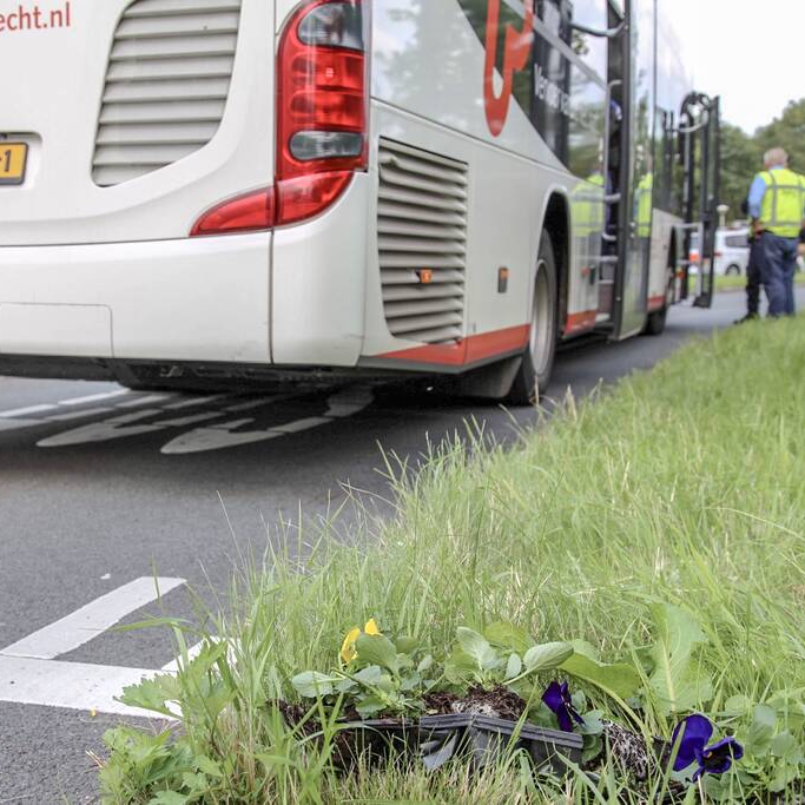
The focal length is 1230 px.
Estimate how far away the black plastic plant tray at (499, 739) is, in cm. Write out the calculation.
Edges: (417, 734), (585, 745)
Actual size ≈ 25.5 cm
Size in pixels = √((585 - 417)² + (745 - 734)²) = 168 px
Depth = focal length · actual size / size in pixels = 1230 · 25.5 / 168 = 186.7 cm
